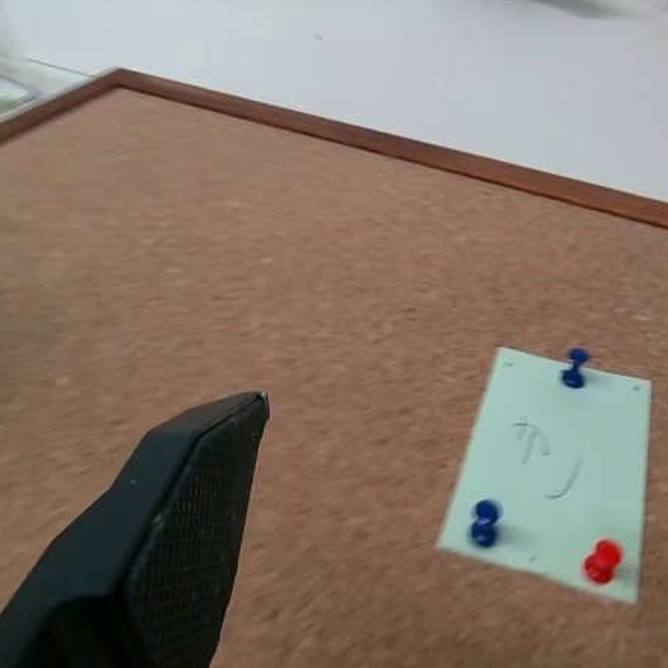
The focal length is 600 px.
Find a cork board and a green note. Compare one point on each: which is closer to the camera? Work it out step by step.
Cork board: pixel (174, 253), depth ~ 24.3 cm
Green note: pixel (559, 453), depth ~ 17.8 cm
Depths: 17.8 < 24.3
Closer: green note
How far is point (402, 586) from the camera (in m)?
0.149
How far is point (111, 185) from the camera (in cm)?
27.9
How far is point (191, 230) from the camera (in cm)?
25.4
